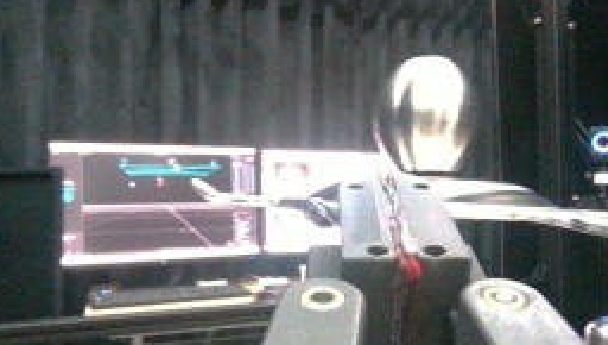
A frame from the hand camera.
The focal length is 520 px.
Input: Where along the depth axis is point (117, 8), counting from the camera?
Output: 190.4 cm.
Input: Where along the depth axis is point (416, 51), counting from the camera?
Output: 235.2 cm.
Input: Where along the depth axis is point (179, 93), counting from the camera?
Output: 194.9 cm.
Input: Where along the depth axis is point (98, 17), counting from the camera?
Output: 188.0 cm.
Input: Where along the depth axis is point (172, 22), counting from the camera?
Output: 194.9 cm.
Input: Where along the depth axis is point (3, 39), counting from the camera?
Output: 177.9 cm.
